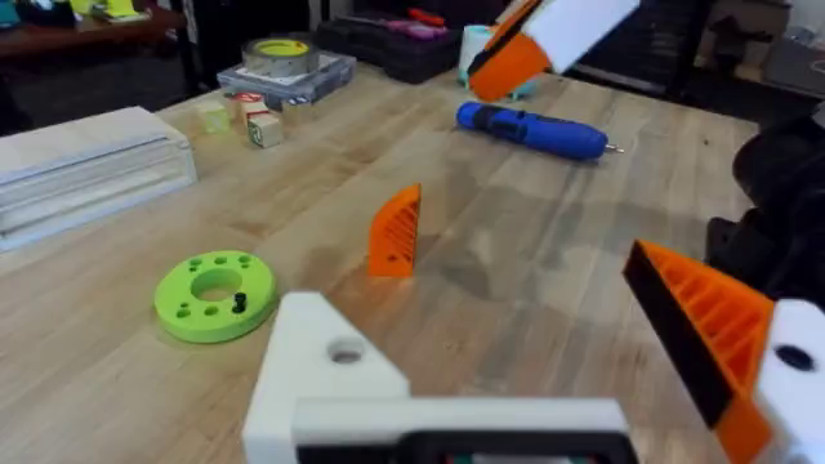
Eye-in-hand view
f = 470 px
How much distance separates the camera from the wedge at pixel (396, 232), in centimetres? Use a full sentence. In this image, the depth of the wedge at pixel (396, 232) is roughly 39.9 centimetres.
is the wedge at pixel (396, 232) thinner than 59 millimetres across Yes
